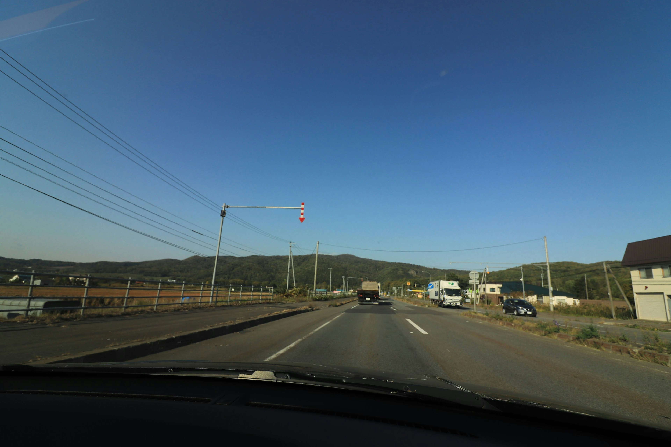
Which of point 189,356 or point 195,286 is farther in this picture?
point 195,286

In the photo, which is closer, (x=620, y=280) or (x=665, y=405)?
(x=665, y=405)

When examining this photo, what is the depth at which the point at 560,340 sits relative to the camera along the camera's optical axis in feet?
35.6

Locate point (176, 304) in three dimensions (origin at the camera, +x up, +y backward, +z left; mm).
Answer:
(-4290, -16594, 8383)

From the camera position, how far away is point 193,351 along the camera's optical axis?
662 centimetres

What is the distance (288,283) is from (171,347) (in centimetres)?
4288

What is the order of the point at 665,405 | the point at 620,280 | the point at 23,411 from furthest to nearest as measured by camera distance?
1. the point at 620,280
2. the point at 665,405
3. the point at 23,411

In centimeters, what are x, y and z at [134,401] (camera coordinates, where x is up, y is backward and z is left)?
(-126, -223, 142)

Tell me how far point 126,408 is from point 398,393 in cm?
194

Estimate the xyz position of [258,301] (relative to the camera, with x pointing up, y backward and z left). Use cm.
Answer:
(-726, -2942, 715)

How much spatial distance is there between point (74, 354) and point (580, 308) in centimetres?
4337

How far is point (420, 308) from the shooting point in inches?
1273

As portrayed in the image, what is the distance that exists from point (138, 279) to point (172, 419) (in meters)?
12.9

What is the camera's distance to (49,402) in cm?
216

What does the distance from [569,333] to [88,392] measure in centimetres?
1391

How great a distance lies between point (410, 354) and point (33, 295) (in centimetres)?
1083

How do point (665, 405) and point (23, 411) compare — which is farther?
point (665, 405)

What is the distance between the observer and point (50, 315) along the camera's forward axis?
386 inches

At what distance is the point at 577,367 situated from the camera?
6625 mm

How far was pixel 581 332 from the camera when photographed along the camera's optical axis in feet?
34.4

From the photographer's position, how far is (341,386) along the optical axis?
270 cm

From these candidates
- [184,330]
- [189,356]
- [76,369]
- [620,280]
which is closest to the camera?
[76,369]

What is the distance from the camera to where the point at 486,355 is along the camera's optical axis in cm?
747
